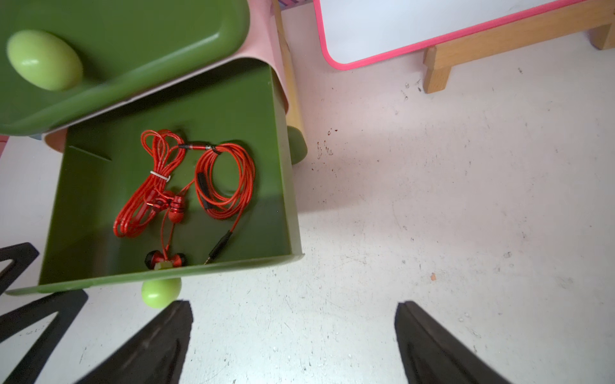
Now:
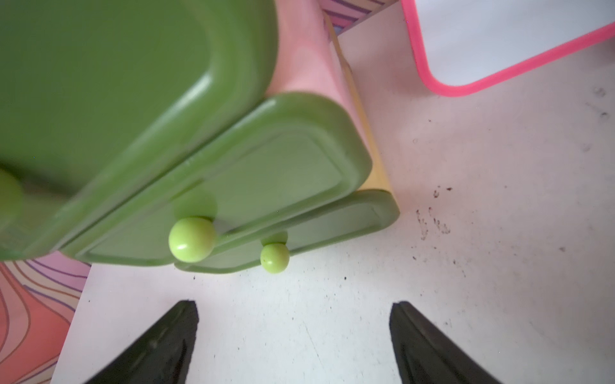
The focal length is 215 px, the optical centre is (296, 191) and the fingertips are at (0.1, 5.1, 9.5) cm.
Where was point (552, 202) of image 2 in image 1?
[379, 138]
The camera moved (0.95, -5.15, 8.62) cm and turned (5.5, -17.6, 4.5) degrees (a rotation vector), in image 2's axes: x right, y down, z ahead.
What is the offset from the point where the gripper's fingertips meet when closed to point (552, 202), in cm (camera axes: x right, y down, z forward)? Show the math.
Match in image 1: (379, 138)
Lens distortion: small
With the camera's turn undone = (379, 138) rotated by (-5.5, 17.6, -4.5) degrees = (460, 142)
Parallax in x = 460 - 552 = -92 px
Pixels from centre = 460 - 296 = 164 px
Depth = (focal length * move right - pixels from centre * move ahead) / parallax = (215 * 0.95 - 164 * 8.62) / (-92) = (204.25 - 1413.68) / (-92) = -1209.43 / (-92) = 13.1 cm
Right of the camera = (x - centre x) * depth / focal length = (552 - 296) * 13.1 / 215 = 15.6 cm
Down from the camera = (y - centre y) * depth / focal length = (202 - 191) * 13.1 / 215 = 0.7 cm
From the fingertips = (right, down, depth) - fingertips = (15.6, 0.7, 13.1) - (0.1, 5.1, 9.5) = (15.5, -4.4, 3.6) cm
Between the fingers? no
